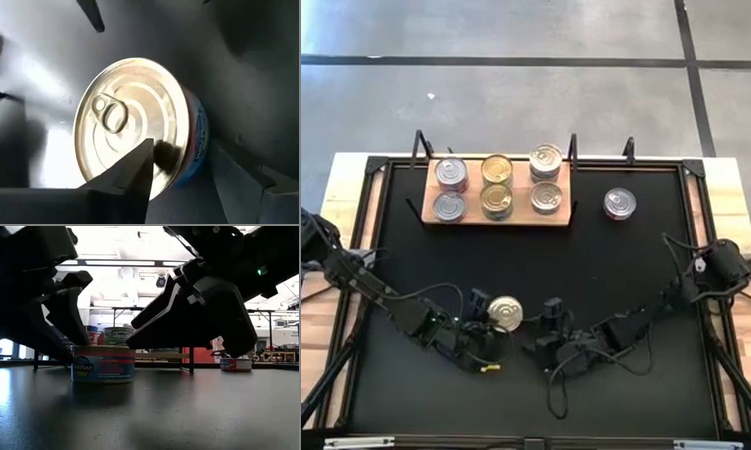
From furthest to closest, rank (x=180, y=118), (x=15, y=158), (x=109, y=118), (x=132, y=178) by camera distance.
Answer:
(x=15, y=158) → (x=109, y=118) → (x=180, y=118) → (x=132, y=178)

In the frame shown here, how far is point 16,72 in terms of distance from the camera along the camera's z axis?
30.8 centimetres

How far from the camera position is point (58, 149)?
8.72 inches

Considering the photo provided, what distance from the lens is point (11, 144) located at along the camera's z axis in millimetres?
280

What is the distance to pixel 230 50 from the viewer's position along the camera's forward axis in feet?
0.44

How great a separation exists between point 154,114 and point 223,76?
60mm

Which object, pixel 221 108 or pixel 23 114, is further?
pixel 23 114

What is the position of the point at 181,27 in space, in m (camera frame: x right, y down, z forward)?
(0.026, -0.067, 0.159)

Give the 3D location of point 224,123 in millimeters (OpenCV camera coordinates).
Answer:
(49, 7, 127)

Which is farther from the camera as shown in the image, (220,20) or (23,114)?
(23,114)

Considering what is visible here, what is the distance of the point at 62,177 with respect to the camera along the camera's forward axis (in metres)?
0.21

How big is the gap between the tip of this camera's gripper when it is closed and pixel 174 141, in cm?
1.6

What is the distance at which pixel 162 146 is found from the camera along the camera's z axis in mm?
99

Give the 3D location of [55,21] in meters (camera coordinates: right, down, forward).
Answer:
(-0.121, -0.117, 0.271)

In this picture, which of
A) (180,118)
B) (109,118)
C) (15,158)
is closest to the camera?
(180,118)

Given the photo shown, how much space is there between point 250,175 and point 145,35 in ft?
0.49

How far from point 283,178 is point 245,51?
92 mm

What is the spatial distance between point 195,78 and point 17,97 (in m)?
0.26

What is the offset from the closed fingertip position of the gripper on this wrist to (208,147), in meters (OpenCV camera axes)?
(0.018, 0.002, 0.016)

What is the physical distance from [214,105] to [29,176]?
8.95 inches

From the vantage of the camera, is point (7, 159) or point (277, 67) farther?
point (7, 159)

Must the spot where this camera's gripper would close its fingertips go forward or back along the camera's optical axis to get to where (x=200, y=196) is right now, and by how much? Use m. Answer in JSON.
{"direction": "forward", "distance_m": 0.020}

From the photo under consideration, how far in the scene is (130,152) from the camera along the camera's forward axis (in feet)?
0.28

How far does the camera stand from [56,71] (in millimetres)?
249

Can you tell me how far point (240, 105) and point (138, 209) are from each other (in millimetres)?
90

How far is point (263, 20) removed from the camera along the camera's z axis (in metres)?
0.12

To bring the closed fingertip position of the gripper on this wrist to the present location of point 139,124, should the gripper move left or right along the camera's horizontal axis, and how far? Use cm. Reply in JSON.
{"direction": "left", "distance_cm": 2.5}
